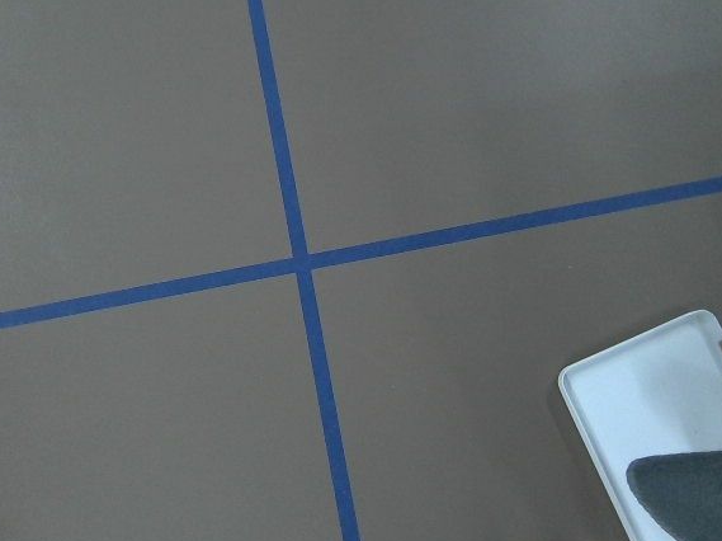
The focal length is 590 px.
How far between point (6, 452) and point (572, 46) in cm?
45.2

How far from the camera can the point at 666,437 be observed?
1.192ft

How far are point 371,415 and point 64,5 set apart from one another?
1.156ft

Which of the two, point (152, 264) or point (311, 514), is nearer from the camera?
point (311, 514)

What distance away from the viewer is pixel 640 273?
382 mm

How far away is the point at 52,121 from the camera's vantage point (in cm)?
39.3

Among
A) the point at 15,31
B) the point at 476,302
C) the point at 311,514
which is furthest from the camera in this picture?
the point at 15,31

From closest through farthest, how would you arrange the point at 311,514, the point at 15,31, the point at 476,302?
the point at 311,514 < the point at 476,302 < the point at 15,31

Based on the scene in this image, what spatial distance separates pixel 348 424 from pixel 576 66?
0.284 metres

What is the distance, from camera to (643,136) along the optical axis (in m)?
0.398

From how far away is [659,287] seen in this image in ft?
1.248

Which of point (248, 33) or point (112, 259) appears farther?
point (248, 33)

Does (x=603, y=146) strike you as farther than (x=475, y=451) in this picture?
Yes

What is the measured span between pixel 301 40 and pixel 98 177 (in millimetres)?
166

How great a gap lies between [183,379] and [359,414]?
112 millimetres

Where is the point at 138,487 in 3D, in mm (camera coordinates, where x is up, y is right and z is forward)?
(-131, -134, 353)

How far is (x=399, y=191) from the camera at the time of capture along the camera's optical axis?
0.388 metres

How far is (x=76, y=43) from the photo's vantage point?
40.3cm

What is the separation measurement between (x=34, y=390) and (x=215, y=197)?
0.164m

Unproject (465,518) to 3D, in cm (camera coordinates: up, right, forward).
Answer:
(-14.8, 6.2, 35.4)

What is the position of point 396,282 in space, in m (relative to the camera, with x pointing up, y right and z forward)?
(-0.008, 0.023, 0.378)

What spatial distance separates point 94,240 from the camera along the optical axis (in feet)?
1.243

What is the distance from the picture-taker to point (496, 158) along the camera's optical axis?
39.4cm
